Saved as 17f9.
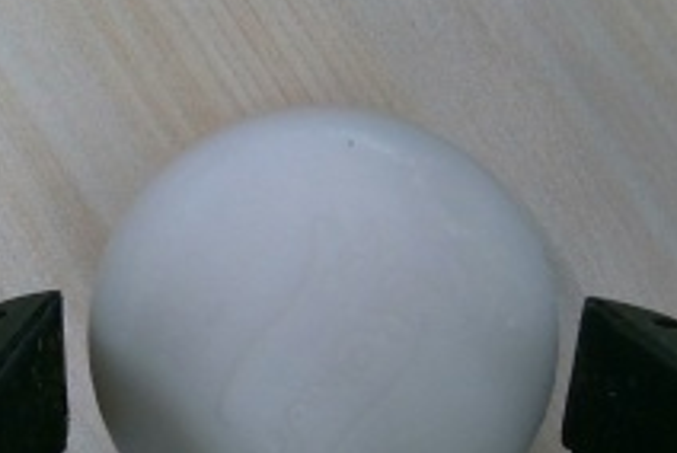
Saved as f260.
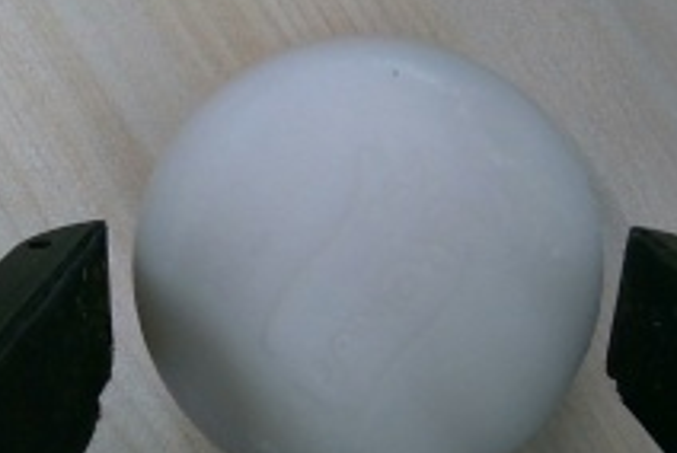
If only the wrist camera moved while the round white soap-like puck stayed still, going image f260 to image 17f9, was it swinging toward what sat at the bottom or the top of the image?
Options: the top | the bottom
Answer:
the top
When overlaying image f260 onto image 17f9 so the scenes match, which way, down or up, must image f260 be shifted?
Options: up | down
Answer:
down
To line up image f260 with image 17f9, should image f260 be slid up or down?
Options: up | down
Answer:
down
